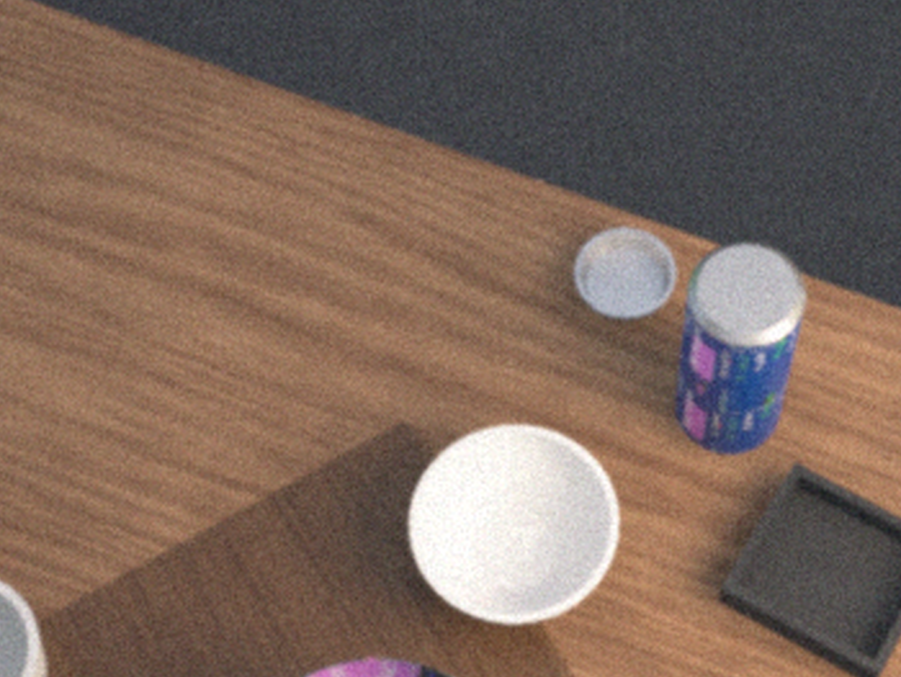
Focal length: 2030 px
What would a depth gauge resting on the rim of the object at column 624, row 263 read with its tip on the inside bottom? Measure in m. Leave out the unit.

0.011

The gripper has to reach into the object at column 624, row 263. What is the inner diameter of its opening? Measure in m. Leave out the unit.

0.047

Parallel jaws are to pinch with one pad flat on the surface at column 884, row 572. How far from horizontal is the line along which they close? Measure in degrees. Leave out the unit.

90

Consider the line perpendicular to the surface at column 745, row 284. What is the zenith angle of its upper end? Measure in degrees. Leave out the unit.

0

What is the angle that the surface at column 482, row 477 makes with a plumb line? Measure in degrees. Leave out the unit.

38

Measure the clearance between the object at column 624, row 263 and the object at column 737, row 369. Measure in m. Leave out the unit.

0.035

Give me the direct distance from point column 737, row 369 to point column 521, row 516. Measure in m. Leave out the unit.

0.146

